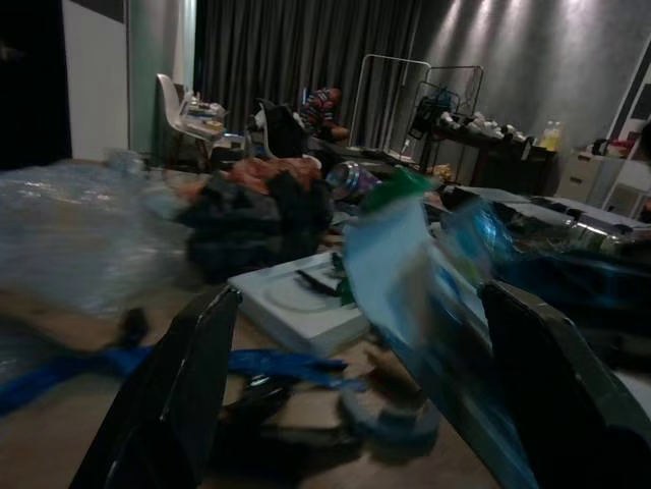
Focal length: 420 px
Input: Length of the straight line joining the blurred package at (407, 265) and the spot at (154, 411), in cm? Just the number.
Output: 9.8
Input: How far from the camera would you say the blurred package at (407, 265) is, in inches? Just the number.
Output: 5.6
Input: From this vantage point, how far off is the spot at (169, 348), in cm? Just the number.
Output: 7.6
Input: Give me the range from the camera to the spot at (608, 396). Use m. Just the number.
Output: 0.065
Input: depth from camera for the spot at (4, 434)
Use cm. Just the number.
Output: 18.0
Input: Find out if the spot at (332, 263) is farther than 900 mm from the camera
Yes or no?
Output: No
